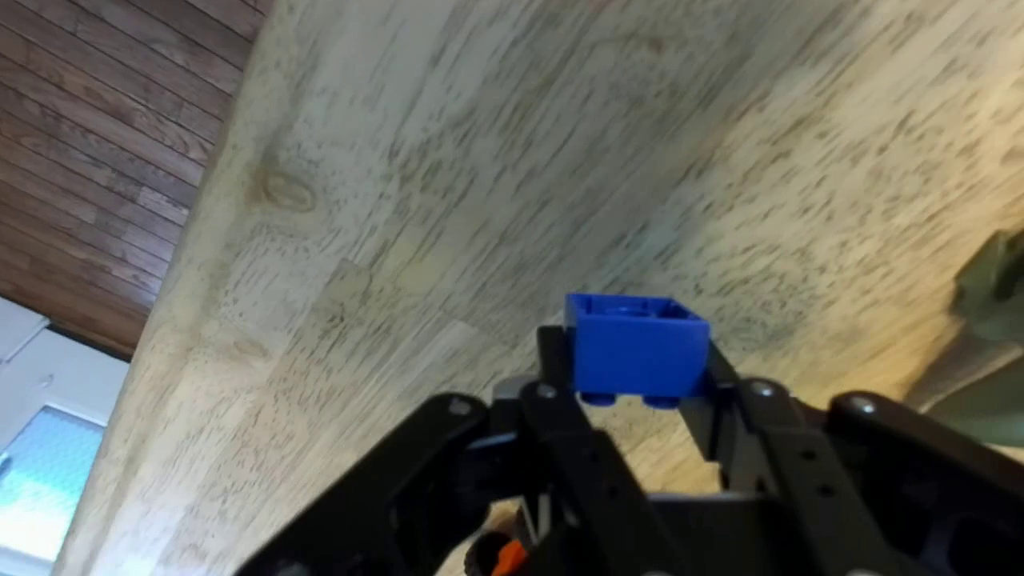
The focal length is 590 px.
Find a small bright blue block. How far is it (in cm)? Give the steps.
Position in the image: (638, 337)
Opposite edges: (571, 348), (707, 354)
Span in pixels = √((707 − 571)² + (354 − 348)²) = 136 px
Physical span ≈ 3.3 cm
Depth = focal length × physical span / span in pixels = 590 × 3.3 / 136 = 14.3 cm
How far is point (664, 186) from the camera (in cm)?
16.1
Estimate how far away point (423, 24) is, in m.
0.137
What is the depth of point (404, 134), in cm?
15.5
